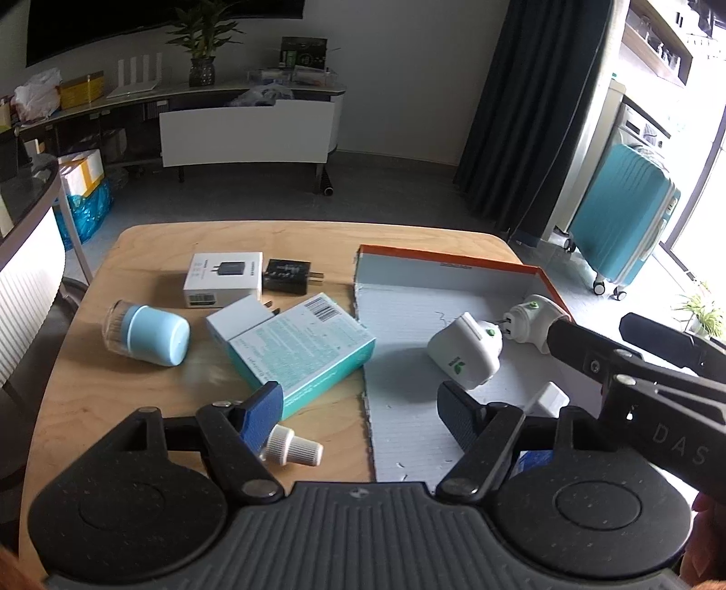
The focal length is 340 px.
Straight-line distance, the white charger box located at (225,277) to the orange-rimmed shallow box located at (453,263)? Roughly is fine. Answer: about 223 millimetres
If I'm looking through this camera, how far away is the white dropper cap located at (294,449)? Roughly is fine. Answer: about 192 millimetres
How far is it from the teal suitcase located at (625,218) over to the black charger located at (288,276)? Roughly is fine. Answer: about 1272 millimetres
